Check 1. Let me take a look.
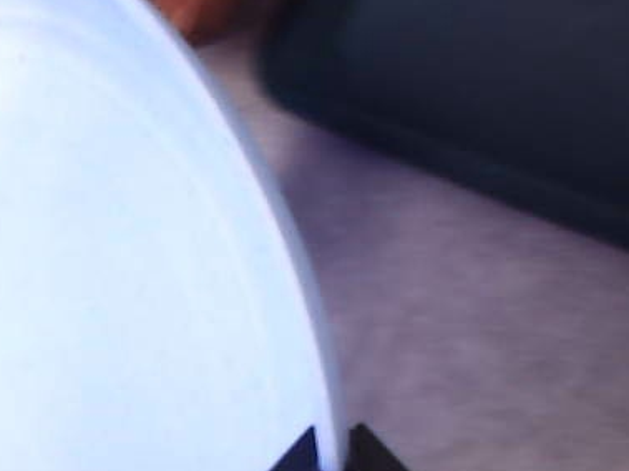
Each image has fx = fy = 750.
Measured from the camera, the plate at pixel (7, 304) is 0.175 m away.
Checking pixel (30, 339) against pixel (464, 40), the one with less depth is pixel (30, 339).
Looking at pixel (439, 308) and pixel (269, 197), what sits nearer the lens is pixel (269, 197).
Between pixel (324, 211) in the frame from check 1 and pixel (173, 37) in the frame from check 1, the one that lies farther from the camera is pixel (324, 211) in the frame from check 1.
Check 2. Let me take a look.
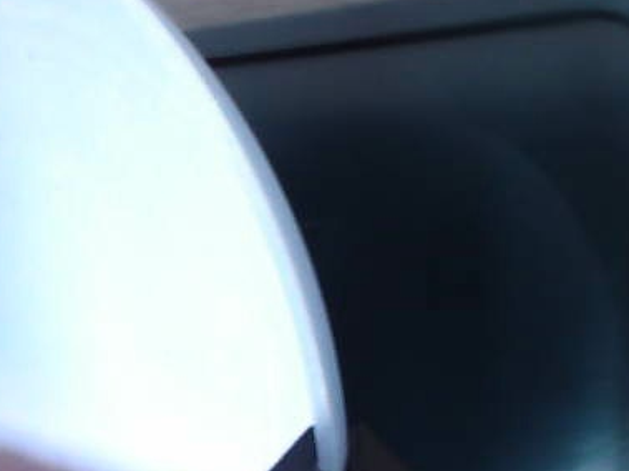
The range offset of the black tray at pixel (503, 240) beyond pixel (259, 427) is 0.040 m.
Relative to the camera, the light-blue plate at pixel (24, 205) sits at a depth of 0.177 m.
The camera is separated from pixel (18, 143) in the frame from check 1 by 0.163 m.
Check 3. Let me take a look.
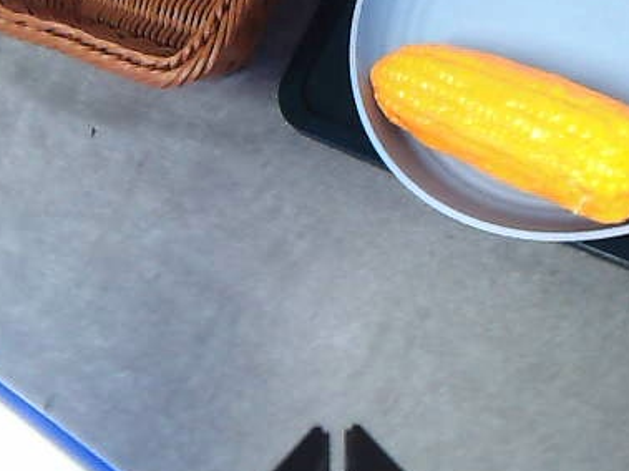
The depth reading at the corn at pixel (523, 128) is 0.286 m.
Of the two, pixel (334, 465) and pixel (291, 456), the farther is pixel (334, 465).
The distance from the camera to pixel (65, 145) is 0.459 m.
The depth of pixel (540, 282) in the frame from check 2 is 0.172 m.
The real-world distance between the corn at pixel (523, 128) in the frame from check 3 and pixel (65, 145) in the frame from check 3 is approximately 0.288 m.
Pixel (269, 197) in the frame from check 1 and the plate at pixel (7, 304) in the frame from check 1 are 0.101 m apart.
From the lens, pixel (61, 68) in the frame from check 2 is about 0.156 m away.
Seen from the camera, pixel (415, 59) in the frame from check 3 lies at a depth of 0.321 m.
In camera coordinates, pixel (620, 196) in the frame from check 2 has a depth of 0.164 m.
